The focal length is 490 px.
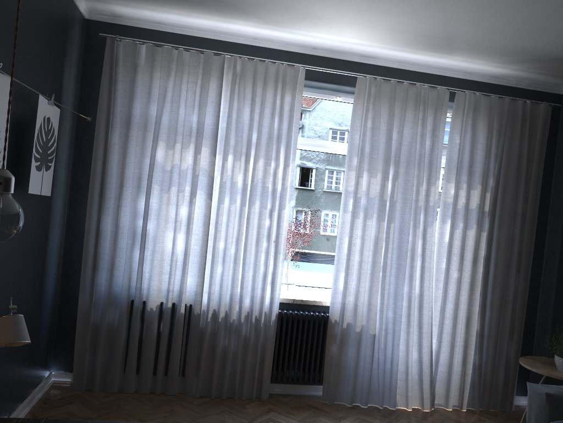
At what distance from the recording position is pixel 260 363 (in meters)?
4.07

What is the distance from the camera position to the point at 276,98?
3.95 m

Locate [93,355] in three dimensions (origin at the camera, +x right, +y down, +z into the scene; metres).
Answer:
(-1.49, 1.08, 3.88)

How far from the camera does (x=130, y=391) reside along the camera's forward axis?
3.89 meters

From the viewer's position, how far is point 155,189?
3.91m

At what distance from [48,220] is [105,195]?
0.48 m

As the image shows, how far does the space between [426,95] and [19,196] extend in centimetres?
320

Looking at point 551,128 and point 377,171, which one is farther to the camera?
point 551,128

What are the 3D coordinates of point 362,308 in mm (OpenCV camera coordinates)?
(688, 752, 4134)

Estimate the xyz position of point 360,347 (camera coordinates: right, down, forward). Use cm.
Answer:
(68, 109, 417)

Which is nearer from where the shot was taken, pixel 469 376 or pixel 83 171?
pixel 83 171

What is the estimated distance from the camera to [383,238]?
4.13m

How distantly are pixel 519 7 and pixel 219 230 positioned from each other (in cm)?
259

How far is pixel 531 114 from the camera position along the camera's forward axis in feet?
14.3

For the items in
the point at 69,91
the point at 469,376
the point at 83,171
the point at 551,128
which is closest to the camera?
the point at 69,91

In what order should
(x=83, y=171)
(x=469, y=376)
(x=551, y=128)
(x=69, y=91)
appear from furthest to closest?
(x=551, y=128)
(x=469, y=376)
(x=83, y=171)
(x=69, y=91)

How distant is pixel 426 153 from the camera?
167 inches

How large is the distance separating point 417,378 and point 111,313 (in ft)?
8.64

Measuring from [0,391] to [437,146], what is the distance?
12.1ft

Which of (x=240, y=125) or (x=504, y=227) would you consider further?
(x=504, y=227)

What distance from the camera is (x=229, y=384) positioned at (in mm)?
4021

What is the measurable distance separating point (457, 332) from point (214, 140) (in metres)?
2.66

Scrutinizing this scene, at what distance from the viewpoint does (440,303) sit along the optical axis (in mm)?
4273
